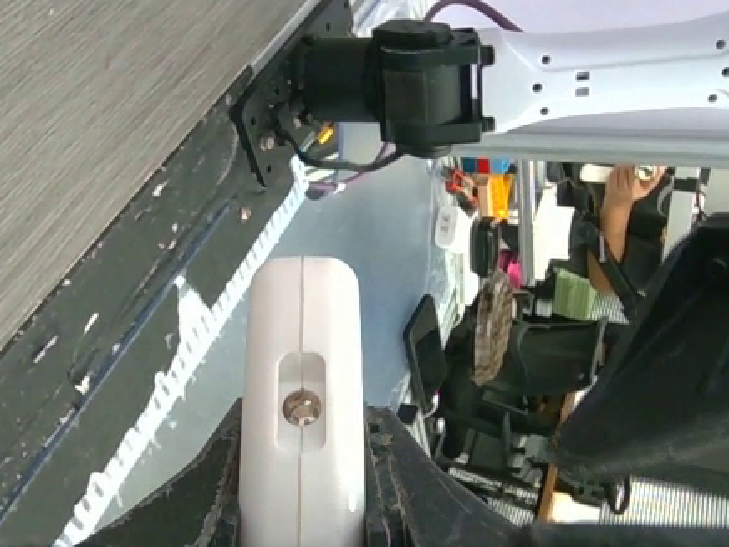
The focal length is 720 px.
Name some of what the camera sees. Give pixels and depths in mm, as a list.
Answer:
- white remote control (303, 397): 94 mm

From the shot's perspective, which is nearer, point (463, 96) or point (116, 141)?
point (116, 141)

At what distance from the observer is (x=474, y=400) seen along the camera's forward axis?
312.0cm

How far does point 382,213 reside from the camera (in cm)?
77.7

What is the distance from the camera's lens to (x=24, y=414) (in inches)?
13.83

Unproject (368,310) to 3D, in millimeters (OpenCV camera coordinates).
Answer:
(4, 40, 772)

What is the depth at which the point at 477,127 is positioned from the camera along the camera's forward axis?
1.694ft

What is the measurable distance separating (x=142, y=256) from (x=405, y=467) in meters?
0.36

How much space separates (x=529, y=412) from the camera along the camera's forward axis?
3229 mm

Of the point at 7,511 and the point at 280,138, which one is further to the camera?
the point at 280,138

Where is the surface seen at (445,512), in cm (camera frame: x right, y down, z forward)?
(0.9, 2.8, 8.3)

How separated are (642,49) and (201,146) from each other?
295 millimetres

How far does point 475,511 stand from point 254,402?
0.103ft

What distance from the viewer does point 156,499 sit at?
8.7cm

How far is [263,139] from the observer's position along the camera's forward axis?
0.53m

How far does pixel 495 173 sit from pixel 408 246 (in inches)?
9.88

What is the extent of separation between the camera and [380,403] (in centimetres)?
84.1

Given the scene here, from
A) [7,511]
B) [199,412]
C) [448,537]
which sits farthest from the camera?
[199,412]
